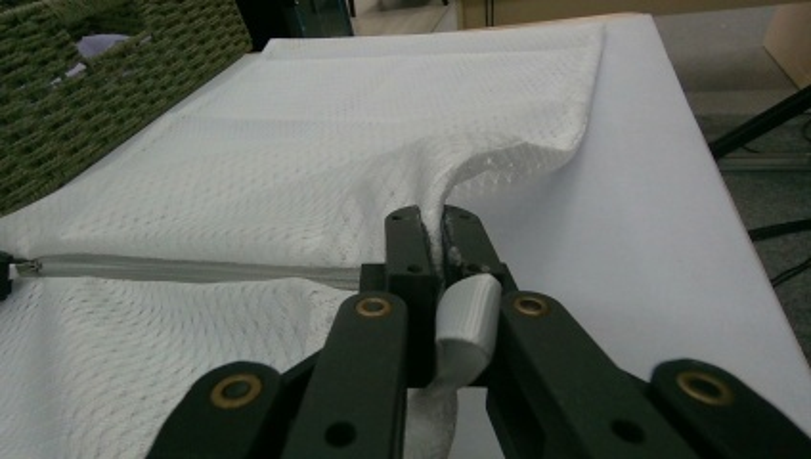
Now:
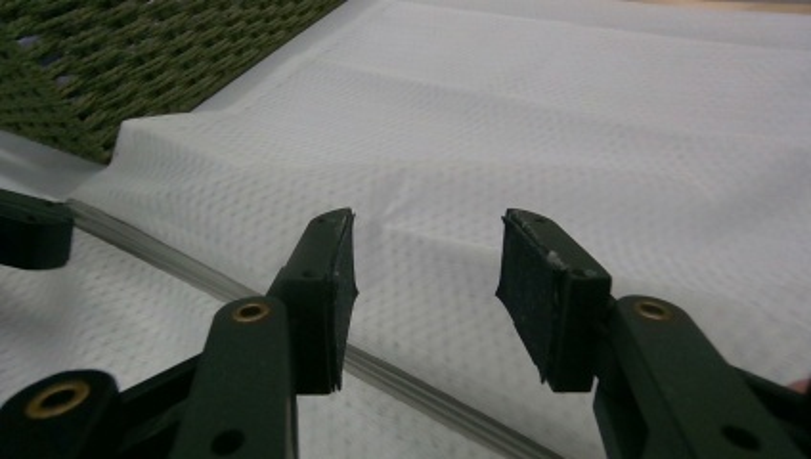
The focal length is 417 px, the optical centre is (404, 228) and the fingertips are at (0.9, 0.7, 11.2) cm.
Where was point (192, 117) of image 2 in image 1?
[77, 181]
